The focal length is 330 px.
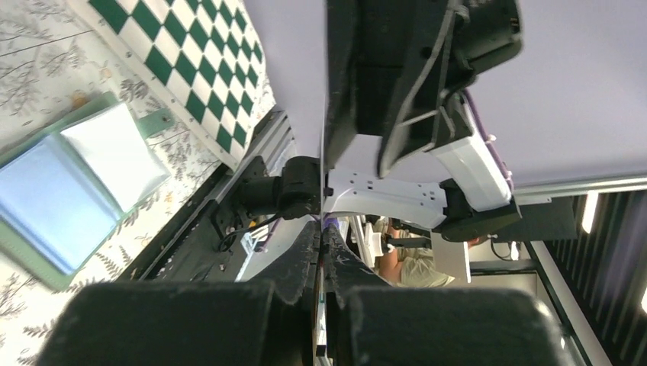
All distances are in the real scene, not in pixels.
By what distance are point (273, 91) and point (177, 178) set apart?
42.9cm

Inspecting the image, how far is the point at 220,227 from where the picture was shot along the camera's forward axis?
0.470 metres

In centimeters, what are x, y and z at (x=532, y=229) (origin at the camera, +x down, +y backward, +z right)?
(12.3, -93.6, 59.6)

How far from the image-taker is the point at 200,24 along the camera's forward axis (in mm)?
492

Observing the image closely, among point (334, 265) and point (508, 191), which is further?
point (508, 191)

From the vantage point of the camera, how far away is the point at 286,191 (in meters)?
0.485

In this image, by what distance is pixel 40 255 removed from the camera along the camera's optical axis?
0.248 m

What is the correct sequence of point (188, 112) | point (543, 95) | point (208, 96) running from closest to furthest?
point (188, 112), point (208, 96), point (543, 95)

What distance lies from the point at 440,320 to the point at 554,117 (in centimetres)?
84.8

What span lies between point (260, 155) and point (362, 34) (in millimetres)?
435

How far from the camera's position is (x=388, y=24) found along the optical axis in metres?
0.212

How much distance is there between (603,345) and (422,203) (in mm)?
4777

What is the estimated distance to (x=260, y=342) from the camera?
0.103ft

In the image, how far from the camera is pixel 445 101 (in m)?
0.311

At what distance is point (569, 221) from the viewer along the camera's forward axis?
89.4 cm

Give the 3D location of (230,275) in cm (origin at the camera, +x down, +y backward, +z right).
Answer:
(13.3, -48.7, -14.0)

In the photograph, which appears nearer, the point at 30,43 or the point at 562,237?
the point at 30,43
